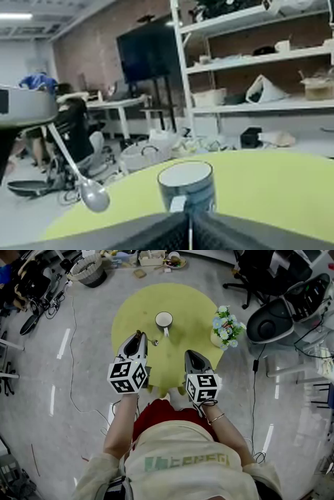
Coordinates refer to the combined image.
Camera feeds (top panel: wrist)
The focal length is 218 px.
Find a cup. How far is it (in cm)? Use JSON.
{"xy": [187, 188], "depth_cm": 28.8}
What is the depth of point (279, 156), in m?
0.564
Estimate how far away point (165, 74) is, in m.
3.099
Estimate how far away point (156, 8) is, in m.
3.505
